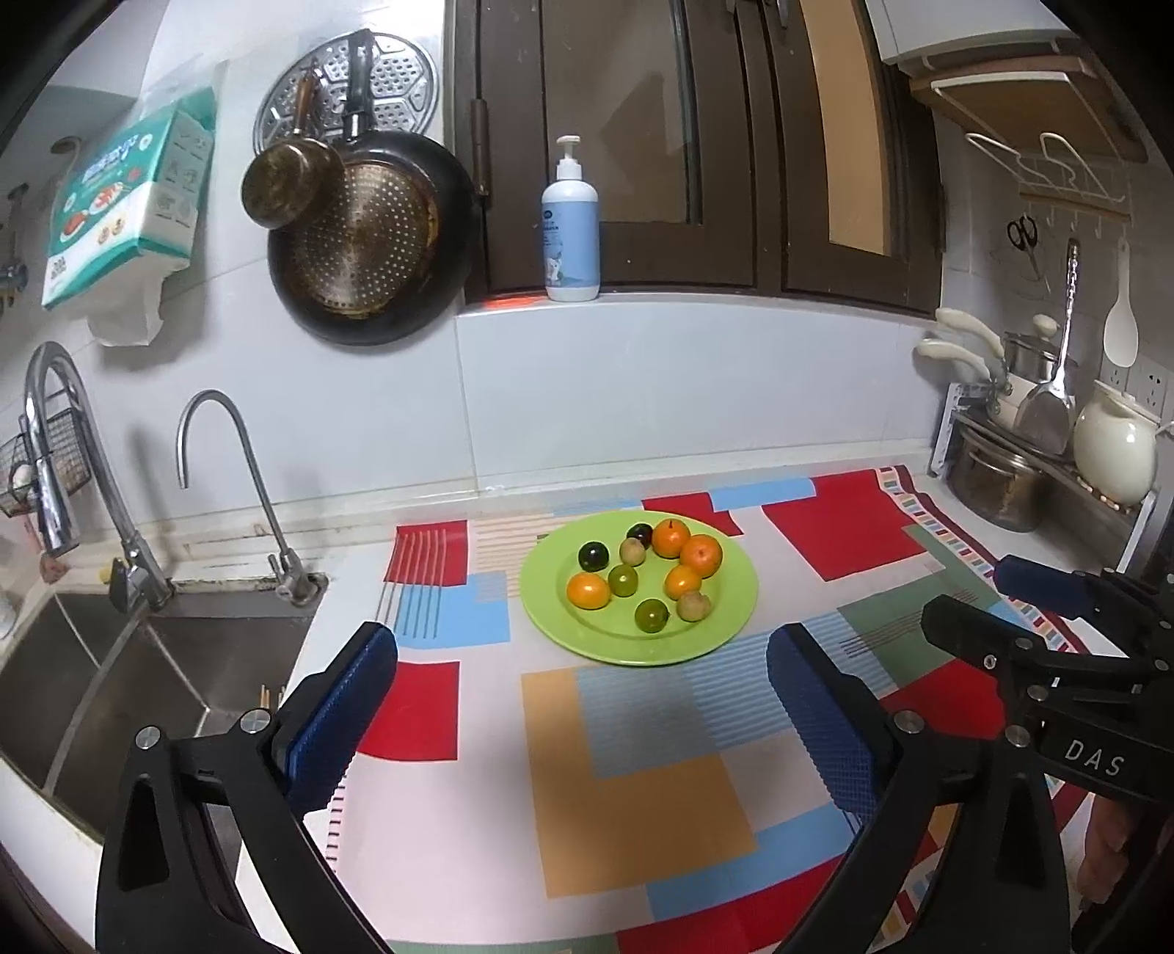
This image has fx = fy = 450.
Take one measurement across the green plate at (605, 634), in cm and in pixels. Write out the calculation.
Physical span ≈ 21.7 cm
Edge pixels: (519, 577), (755, 598)
Span in pixels = √((755 - 519)² + (598 - 577)²) = 237 px
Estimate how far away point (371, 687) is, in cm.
9.0
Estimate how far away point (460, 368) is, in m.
0.446
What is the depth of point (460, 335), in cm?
42.9
